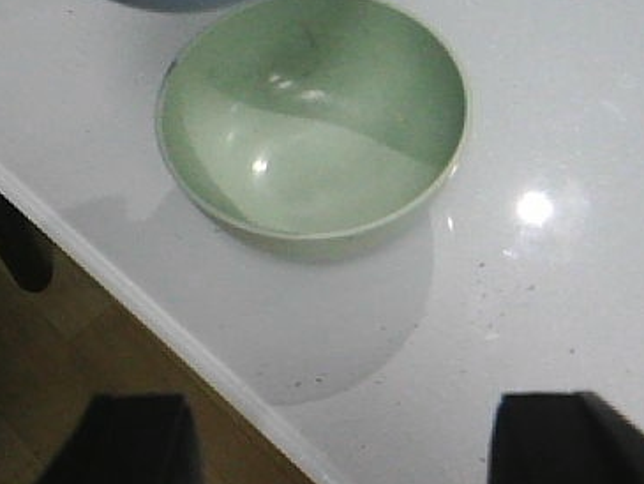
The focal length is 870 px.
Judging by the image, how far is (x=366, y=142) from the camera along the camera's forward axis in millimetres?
412

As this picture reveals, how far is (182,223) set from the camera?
0.407 meters

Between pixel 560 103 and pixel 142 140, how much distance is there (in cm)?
20.9

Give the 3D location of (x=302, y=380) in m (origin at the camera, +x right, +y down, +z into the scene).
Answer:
(-0.008, 0.058, 0.366)

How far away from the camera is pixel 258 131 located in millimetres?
413

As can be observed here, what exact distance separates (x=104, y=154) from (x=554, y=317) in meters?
0.227

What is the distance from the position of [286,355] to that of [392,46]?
148 millimetres

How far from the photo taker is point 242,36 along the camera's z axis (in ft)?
1.304

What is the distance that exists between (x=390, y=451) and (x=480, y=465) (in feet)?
0.117

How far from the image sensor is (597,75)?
1.448 feet

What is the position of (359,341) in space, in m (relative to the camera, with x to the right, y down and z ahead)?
(0.016, 0.043, 0.374)

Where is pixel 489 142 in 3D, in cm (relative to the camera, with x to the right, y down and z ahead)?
(8.2, -4.9, 42.3)

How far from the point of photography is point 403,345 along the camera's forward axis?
0.372m

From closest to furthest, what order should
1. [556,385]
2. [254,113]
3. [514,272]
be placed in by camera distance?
1. [556,385]
2. [514,272]
3. [254,113]

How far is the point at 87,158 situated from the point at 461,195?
0.602 ft

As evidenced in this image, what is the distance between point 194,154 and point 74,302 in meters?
0.925

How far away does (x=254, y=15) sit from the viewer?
395 mm

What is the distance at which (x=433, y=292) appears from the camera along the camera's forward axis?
0.384 metres

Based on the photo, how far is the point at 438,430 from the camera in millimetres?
354

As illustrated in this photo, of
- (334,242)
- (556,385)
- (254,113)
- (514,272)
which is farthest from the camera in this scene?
(254,113)

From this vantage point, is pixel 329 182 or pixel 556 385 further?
pixel 329 182

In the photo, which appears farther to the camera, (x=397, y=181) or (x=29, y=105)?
(x=29, y=105)

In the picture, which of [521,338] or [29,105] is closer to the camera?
[521,338]
